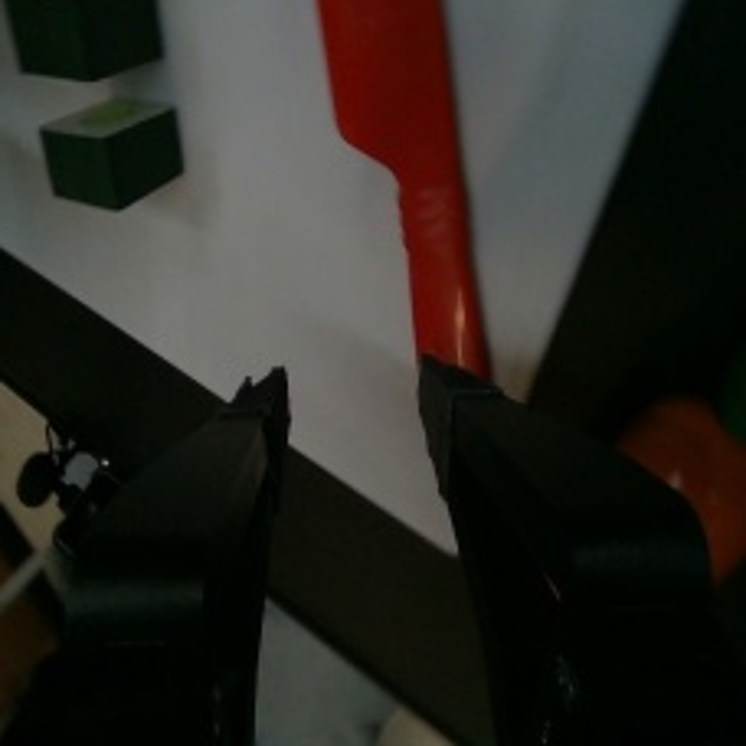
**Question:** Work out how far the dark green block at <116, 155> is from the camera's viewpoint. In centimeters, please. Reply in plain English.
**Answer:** Somewhere near 18.2 centimeters.

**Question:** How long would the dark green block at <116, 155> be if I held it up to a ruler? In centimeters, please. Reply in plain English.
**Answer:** About 5.0 centimeters.

